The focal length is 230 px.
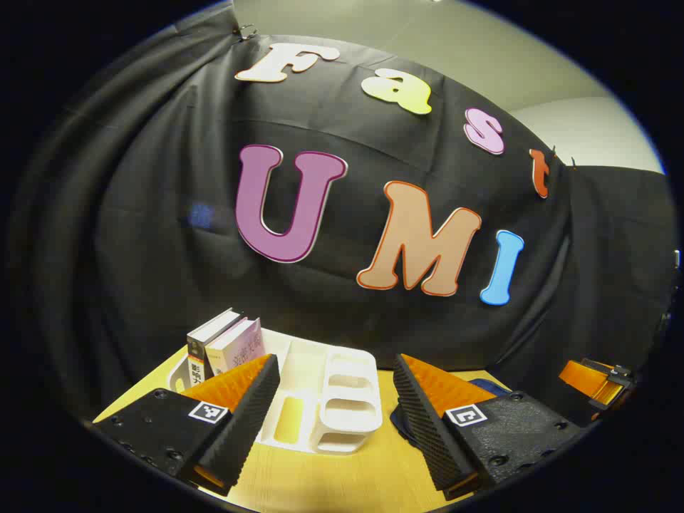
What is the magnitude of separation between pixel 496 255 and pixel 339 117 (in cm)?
68.0

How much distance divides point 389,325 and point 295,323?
278mm

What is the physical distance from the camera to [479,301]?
0.653m

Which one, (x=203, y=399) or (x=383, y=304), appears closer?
(x=203, y=399)

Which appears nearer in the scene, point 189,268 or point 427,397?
point 427,397

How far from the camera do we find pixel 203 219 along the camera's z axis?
0.519 metres

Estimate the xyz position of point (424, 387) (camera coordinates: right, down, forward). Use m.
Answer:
(0.042, 0.074, 0.092)

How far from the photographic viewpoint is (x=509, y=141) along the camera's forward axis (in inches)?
20.67

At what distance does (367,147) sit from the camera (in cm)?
53.3

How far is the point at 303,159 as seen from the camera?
51.1cm

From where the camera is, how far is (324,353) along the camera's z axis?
0.439 metres

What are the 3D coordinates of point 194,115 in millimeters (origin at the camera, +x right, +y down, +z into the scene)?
(-428, -470, 431)

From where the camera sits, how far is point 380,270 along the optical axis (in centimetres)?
59.1

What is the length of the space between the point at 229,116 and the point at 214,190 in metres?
0.257

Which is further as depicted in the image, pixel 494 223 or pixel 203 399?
pixel 494 223

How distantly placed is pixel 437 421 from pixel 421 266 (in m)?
0.566

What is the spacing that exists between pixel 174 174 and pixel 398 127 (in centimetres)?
63.1

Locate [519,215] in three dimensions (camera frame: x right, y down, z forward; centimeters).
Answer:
(62.4, -16.8, 61.2)

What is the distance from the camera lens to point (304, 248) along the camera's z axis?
21.94 inches

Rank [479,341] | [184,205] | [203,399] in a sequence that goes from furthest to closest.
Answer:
[479,341], [184,205], [203,399]

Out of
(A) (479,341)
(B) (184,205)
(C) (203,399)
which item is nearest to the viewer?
(C) (203,399)

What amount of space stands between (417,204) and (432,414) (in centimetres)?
56.6

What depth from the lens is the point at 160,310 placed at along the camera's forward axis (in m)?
0.489
